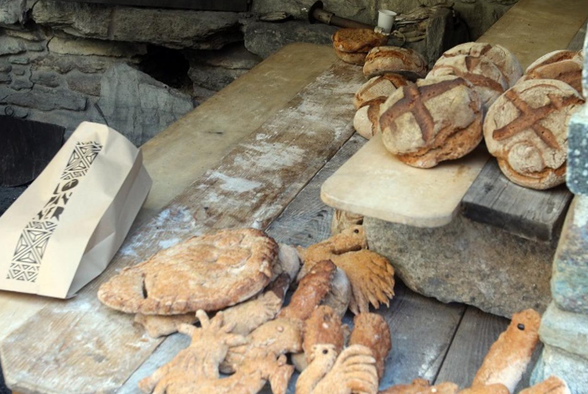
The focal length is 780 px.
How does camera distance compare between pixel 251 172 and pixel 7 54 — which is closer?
pixel 251 172

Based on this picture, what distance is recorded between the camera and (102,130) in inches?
77.2

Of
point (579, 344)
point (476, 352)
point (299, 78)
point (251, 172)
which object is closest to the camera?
point (579, 344)

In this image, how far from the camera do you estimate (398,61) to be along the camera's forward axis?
8.76 ft

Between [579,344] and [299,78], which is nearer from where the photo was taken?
[579,344]

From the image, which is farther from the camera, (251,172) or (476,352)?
(251,172)

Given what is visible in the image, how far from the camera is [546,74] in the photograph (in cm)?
182

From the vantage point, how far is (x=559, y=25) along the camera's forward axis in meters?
2.96

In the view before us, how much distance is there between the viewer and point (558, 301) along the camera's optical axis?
1.32 meters

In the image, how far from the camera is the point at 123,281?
5.48ft

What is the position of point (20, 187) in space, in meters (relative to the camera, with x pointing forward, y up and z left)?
(4.65, 0.06, 1.63)

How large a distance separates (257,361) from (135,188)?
2.42 feet

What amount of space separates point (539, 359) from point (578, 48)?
161 cm

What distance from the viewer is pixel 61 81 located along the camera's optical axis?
484 cm

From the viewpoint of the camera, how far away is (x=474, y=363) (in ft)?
5.16

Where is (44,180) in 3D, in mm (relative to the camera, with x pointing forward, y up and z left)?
(1915, 40, 609)

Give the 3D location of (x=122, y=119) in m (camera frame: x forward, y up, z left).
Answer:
(4.67, 0.46, 1.02)

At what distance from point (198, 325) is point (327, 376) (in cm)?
37

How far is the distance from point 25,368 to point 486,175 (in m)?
1.00

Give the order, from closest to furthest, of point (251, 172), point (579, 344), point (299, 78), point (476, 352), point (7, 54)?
point (579, 344)
point (476, 352)
point (251, 172)
point (299, 78)
point (7, 54)

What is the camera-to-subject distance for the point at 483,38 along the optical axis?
2.79m

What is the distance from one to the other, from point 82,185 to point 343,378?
0.83 meters

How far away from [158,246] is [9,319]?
0.41 meters
